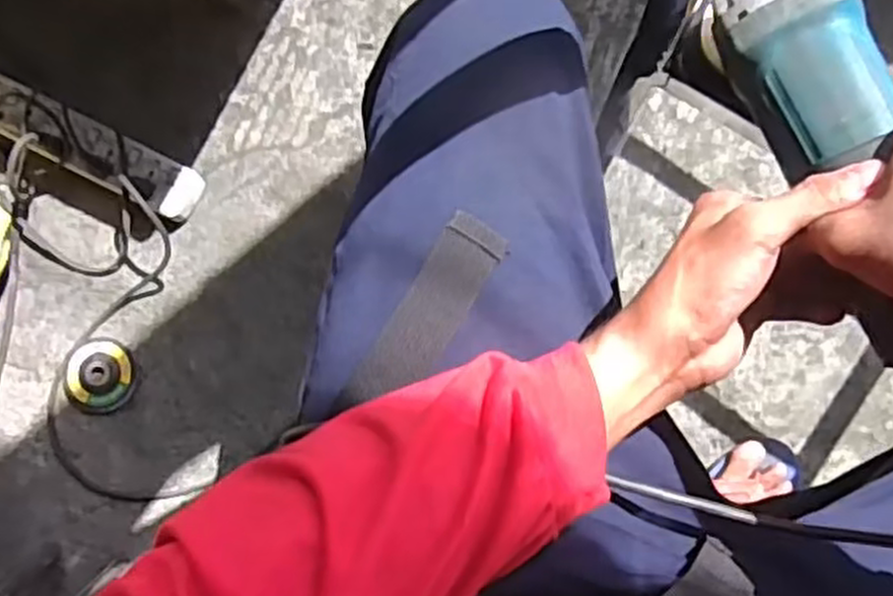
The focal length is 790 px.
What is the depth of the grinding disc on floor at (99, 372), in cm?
92.9
